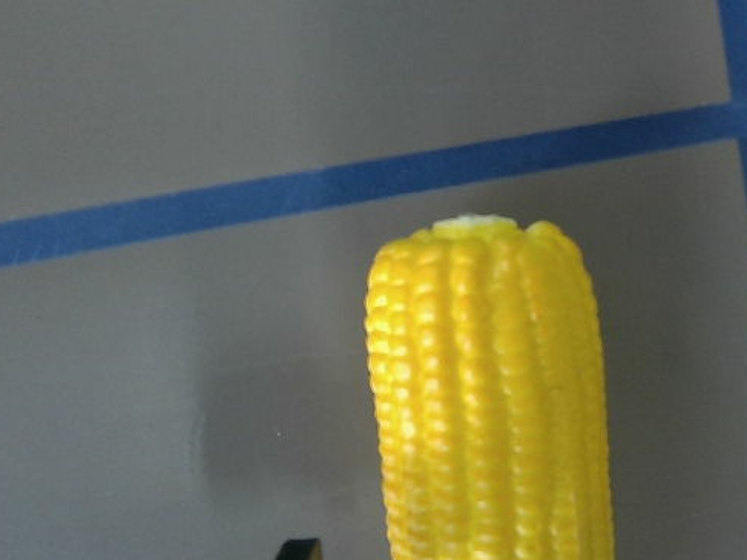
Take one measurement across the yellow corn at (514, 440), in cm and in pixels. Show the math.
True span ≈ 4.8 cm
Edge pixels: (381, 449), (606, 435)
Apparent span = √((606 - 381)² + (449 - 435)²) = 225 px
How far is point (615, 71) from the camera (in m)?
0.185
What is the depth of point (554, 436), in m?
0.141
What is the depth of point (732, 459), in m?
0.199
